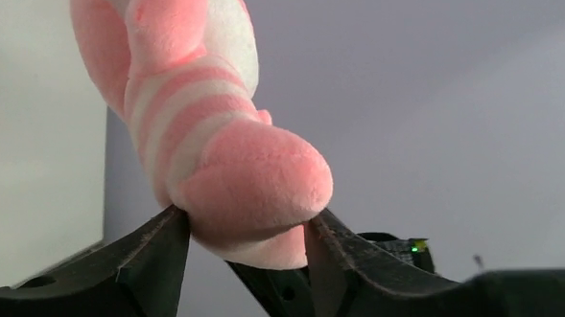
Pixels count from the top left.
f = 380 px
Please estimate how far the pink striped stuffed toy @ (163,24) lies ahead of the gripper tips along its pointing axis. 5.6 cm.
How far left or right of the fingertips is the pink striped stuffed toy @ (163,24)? 3.2 cm left.
